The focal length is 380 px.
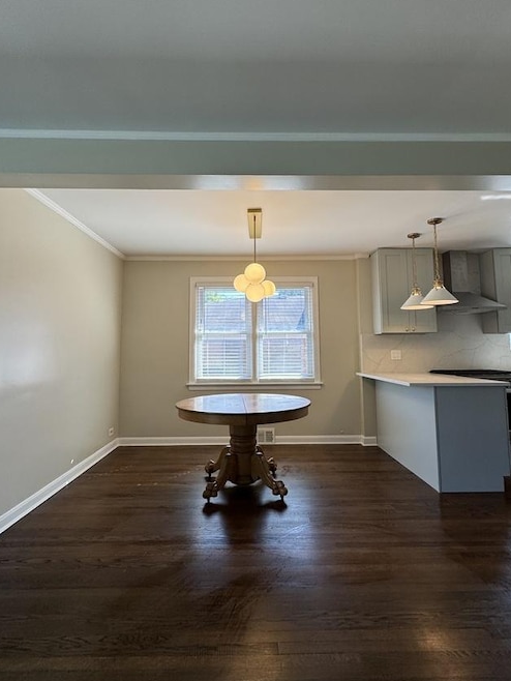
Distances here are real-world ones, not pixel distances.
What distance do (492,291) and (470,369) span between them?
1.06 metres

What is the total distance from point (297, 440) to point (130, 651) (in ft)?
12.3

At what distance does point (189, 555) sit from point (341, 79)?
279 centimetres

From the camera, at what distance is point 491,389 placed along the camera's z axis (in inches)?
139

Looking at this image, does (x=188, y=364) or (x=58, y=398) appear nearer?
(x=58, y=398)

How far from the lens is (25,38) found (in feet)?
4.89

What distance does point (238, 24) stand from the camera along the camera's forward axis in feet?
4.68

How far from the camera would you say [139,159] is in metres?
2.19

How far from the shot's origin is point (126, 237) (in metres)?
4.32

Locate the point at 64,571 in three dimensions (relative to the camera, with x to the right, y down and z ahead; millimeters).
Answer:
(-1097, 1314, 2263)

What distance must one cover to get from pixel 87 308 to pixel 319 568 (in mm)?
3327

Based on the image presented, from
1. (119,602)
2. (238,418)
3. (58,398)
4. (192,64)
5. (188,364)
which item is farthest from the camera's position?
(188,364)

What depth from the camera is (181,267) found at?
5277 mm

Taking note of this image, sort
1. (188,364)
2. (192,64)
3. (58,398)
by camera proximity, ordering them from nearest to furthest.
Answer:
(192,64)
(58,398)
(188,364)

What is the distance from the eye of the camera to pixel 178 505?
10.6 feet

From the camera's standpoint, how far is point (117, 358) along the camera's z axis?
16.8ft

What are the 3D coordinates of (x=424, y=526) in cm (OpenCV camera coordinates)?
(120, 131, 283)

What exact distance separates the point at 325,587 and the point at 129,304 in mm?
4205

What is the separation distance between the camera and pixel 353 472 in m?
4.06

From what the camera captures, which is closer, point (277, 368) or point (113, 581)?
point (113, 581)

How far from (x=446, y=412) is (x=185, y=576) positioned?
2531 mm

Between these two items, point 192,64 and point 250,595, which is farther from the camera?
point 250,595

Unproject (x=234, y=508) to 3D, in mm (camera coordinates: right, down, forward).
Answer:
(-176, 1351, 3194)
